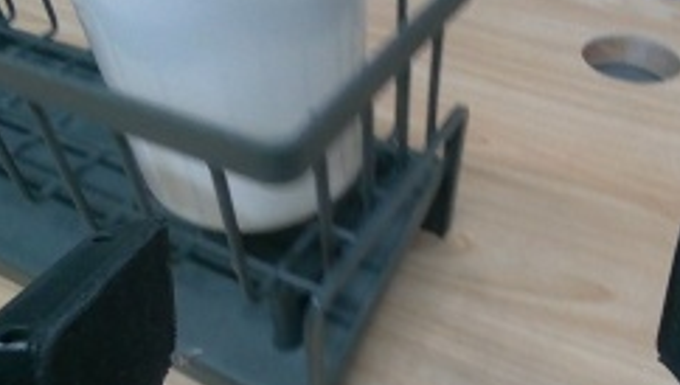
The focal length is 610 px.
How distant is the cup at column 212, row 26 from the point at column 257, row 105?
approx. 0.020 meters
Say the depth of the cup at column 212, row 26.
approx. 0.119 meters
Work out how far the point at column 467, row 43 is from the point at column 217, row 212.
approx. 0.221 meters
